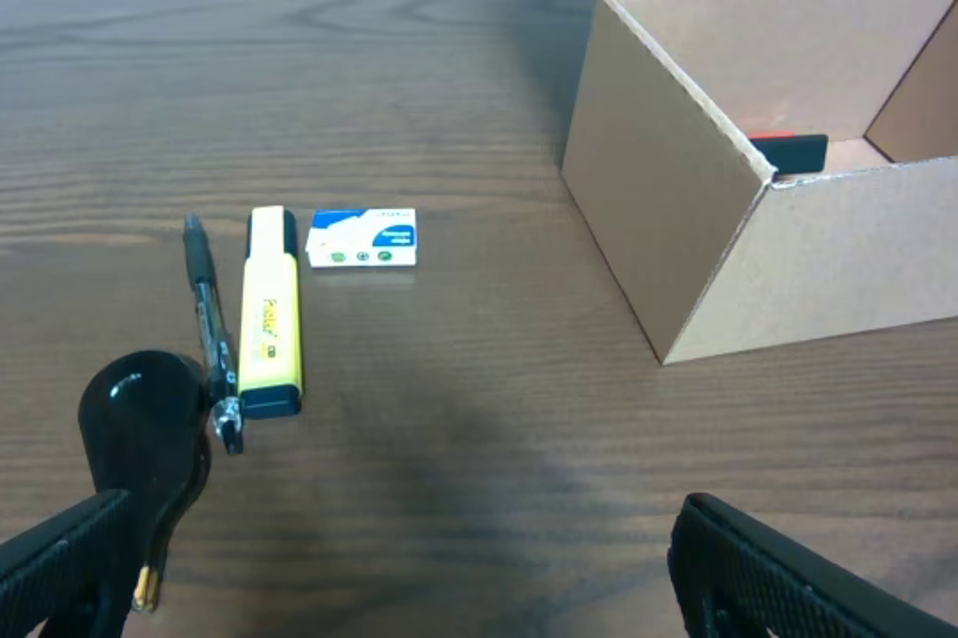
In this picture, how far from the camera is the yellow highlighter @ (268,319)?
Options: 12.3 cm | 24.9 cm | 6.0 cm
24.9 cm
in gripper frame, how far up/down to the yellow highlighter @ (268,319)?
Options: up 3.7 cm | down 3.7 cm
down 3.7 cm
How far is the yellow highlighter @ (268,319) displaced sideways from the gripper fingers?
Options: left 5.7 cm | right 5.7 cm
left 5.7 cm
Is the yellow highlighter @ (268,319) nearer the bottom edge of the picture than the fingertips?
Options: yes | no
no
